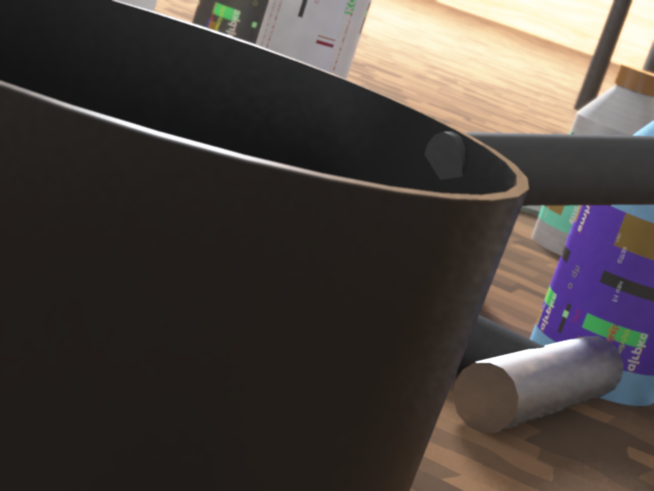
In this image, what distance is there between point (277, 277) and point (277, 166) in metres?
0.023

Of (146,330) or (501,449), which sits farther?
(501,449)

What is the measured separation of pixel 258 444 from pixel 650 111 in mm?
655

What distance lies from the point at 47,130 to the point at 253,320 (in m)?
0.055

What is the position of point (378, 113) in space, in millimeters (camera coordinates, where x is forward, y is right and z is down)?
(423, 16, -41)

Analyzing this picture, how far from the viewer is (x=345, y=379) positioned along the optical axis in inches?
11.34

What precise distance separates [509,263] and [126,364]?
1.887 ft

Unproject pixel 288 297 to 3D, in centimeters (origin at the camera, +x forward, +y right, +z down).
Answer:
(27.1, -0.8, 1.0)

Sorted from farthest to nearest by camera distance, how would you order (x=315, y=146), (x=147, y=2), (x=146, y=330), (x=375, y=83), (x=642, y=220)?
1. (x=375, y=83)
2. (x=147, y=2)
3. (x=642, y=220)
4. (x=315, y=146)
5. (x=146, y=330)

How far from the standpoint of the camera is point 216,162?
0.838ft

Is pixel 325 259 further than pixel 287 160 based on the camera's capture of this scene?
No

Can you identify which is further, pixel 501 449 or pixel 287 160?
pixel 501 449

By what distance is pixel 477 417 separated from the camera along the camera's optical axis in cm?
50.9

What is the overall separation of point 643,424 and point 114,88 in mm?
282

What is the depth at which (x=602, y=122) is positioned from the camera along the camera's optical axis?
878mm

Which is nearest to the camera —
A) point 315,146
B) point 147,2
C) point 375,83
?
point 315,146

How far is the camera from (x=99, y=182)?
25.4 centimetres

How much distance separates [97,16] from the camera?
0.436 meters

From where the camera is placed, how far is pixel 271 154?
0.443 metres

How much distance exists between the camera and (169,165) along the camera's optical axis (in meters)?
0.254

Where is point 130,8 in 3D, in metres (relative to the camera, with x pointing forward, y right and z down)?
(0.437, -0.063, -0.076)

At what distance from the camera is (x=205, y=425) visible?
27.4cm

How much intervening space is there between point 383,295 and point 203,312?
4.1 centimetres
